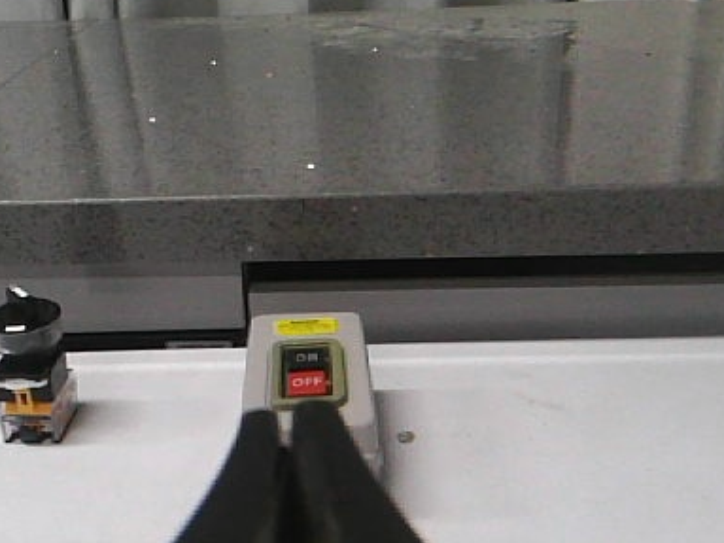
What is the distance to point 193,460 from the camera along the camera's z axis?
44.6cm

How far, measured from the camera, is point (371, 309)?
0.549 m

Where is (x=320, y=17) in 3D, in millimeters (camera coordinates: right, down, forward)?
(-47, -285, 1036)

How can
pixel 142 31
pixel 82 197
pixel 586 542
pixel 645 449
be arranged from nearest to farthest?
pixel 586 542, pixel 645 449, pixel 82 197, pixel 142 31

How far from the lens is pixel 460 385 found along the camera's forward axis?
0.507 m

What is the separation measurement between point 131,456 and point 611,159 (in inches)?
12.32

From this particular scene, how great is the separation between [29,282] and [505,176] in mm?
277

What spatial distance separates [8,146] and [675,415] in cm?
42.8

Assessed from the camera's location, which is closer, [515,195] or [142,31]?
[515,195]

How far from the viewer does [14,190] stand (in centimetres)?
51.1

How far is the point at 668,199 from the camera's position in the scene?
0.507m

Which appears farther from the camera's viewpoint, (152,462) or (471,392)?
(471,392)

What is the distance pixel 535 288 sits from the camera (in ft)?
1.787

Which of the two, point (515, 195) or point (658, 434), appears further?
point (515, 195)

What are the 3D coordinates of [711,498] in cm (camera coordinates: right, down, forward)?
(15.0, 9.8, 42.6)

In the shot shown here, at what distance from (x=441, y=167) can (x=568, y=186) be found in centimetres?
7.4

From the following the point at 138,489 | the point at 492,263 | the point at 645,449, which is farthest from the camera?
the point at 492,263

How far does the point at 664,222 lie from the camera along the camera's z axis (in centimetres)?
51.3

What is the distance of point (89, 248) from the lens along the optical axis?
50.6 centimetres

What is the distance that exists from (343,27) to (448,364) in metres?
0.553

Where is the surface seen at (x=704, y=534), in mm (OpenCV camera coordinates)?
(140, 107, 405)

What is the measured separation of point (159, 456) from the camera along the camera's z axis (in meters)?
0.449

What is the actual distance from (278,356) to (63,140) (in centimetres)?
26.6
